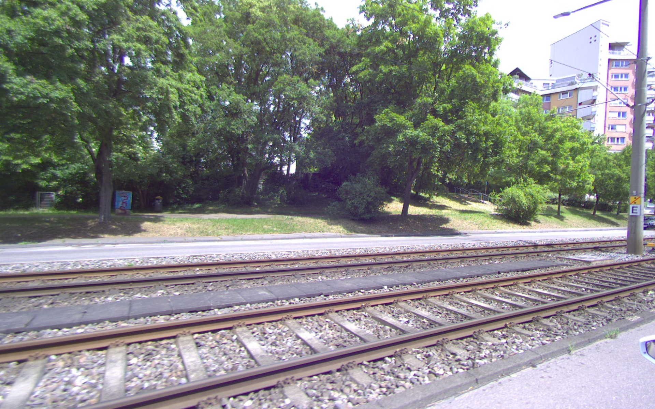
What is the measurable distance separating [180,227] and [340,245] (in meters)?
8.35

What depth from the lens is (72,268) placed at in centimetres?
653

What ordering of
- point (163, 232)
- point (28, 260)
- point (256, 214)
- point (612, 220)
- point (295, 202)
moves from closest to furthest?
point (28, 260) → point (163, 232) → point (256, 214) → point (295, 202) → point (612, 220)

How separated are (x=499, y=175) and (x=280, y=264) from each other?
99.3ft

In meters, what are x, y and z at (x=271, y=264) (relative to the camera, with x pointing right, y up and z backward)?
(-1.42, -1.34, -8.15)

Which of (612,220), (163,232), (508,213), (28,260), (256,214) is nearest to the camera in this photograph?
(28,260)

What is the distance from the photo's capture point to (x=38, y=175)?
23275 millimetres

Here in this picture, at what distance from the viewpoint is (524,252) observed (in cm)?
1133

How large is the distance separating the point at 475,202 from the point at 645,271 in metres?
32.5

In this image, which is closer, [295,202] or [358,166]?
[295,202]

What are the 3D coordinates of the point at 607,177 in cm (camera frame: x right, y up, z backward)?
(3138, 317, -3799)

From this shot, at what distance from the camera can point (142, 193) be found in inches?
956

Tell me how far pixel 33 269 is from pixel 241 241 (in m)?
6.76

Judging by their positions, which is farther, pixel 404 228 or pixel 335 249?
pixel 404 228

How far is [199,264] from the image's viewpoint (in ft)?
25.1

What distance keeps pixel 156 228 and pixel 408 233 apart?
1219 cm

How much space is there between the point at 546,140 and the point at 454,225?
626 inches

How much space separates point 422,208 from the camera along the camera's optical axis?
31240 millimetres

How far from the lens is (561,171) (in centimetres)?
3057

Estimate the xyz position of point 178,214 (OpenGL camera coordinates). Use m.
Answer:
(-8.63, -0.39, -19.16)

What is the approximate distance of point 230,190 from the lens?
2726cm

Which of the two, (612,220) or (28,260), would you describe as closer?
(28,260)

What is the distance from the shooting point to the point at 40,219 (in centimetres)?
1383
